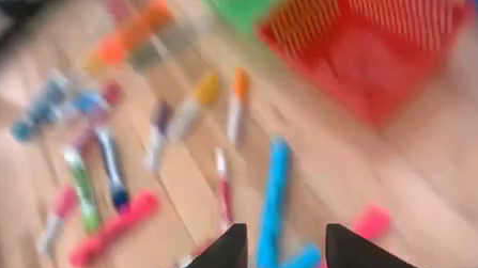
**If the robot visits the blue marker at pixel <279, 156> first and then the pink marker at pixel <141, 209>, which way does it travel between them, right or left?
[A] right
[B] left**
[B] left

**If someone behind the camera can't find the blue marker at pixel <279, 156>, should I say check to the left or right of the pink marker at pixel <141, 209>?
[A] left
[B] right**
[B] right

